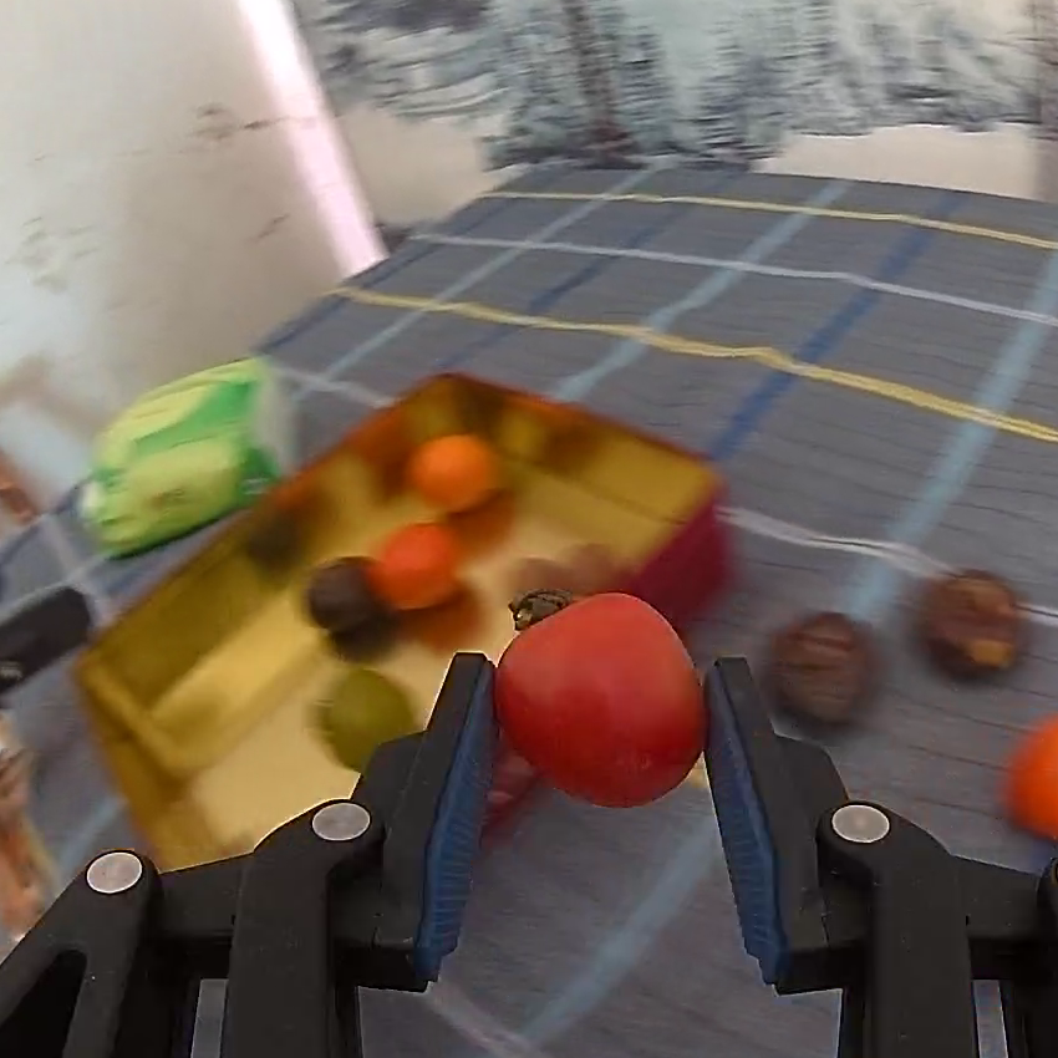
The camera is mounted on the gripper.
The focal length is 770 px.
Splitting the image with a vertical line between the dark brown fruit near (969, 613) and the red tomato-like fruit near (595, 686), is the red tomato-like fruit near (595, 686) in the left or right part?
left
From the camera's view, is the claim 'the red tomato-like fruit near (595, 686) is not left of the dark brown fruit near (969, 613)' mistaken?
yes
